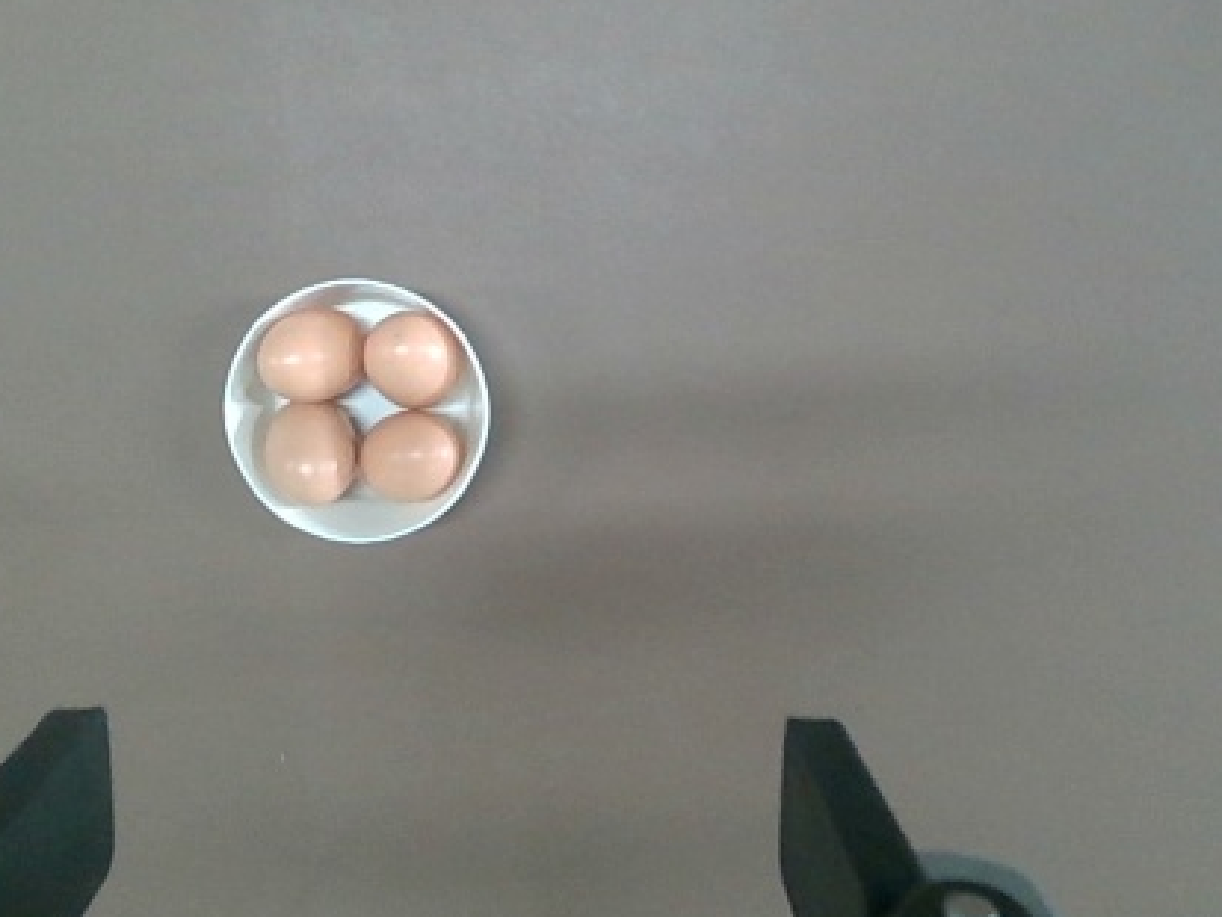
Which object, the bowl @ column 359, row 516 or the orange-brown egg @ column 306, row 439, has the smaller real-world dimensions?
the orange-brown egg
Looking through the camera, how would the orange-brown egg @ column 306, row 439 have to move, left/right, up/down and forward/back, to end up at the bowl @ column 359, row 516?
right: 0.9 inches, down: 1.4 inches, forward: 0.5 inches
